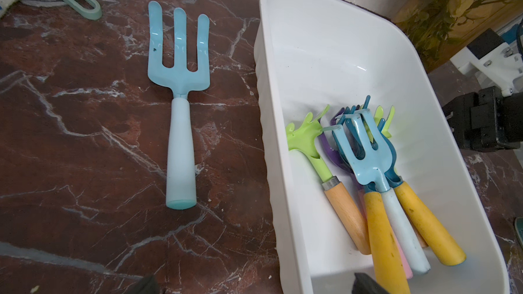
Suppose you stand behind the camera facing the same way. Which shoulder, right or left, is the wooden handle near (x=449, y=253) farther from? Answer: left
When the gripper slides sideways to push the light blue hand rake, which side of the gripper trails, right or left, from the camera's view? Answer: right
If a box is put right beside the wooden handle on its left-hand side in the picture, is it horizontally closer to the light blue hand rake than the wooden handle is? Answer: yes
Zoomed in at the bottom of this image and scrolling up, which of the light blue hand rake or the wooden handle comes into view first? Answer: the wooden handle
